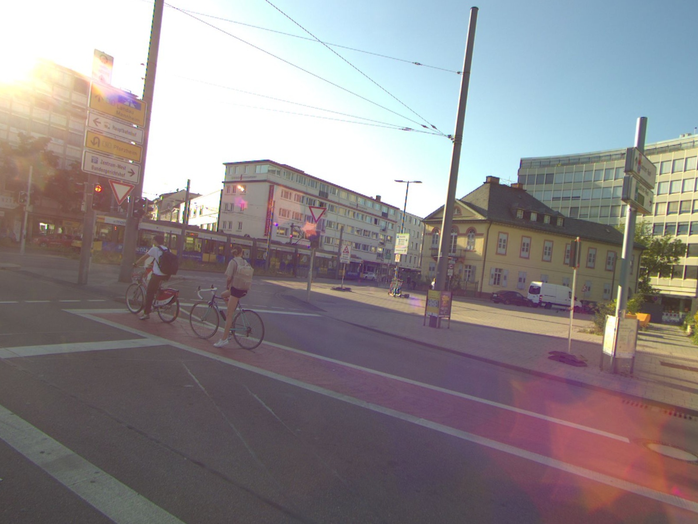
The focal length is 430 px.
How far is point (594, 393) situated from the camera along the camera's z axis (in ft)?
27.1

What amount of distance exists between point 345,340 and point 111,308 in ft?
17.9

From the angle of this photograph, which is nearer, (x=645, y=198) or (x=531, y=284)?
(x=645, y=198)

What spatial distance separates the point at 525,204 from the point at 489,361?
170 ft

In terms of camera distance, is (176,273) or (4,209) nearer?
(176,273)

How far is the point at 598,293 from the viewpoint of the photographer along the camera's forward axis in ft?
188

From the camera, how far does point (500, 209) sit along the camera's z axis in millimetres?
53870

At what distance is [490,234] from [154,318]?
46960mm

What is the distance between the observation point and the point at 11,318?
23.8 feet

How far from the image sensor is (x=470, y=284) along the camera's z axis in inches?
2036

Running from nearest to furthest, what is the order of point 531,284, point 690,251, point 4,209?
point 4,209 < point 531,284 < point 690,251

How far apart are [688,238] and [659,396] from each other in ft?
242

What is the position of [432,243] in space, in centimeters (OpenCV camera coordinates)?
(1107, -240, 5706)

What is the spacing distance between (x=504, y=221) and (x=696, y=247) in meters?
38.2

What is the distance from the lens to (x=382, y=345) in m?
10.2

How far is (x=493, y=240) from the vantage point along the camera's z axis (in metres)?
51.3

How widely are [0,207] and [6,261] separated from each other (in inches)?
1323

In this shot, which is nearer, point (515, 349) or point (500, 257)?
point (515, 349)

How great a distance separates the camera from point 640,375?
10.2 meters

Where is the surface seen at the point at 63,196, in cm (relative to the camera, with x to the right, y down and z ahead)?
(-2911, -637, 4350)

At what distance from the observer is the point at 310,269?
5094cm

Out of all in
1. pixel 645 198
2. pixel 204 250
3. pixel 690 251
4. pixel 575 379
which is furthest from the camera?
pixel 690 251

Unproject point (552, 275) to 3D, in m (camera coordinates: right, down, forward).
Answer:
(25.46, 1.62, 54.45)
